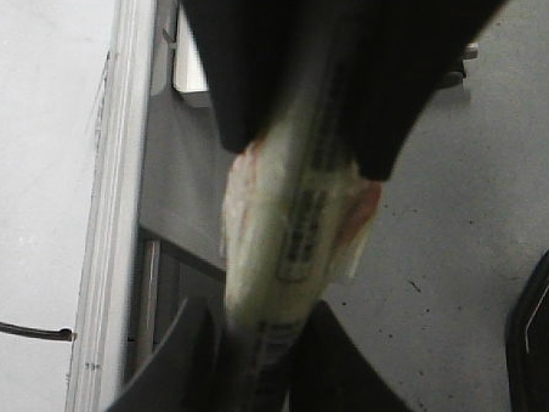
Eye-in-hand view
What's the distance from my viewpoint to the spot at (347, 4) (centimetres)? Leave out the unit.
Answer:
7.6
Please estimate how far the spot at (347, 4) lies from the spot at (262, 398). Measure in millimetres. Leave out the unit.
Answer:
69
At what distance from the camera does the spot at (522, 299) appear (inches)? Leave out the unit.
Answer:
36.4
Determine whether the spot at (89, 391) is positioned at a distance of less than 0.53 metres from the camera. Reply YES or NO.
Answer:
YES
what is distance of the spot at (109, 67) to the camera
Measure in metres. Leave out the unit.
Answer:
0.263
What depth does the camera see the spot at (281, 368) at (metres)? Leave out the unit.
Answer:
0.106
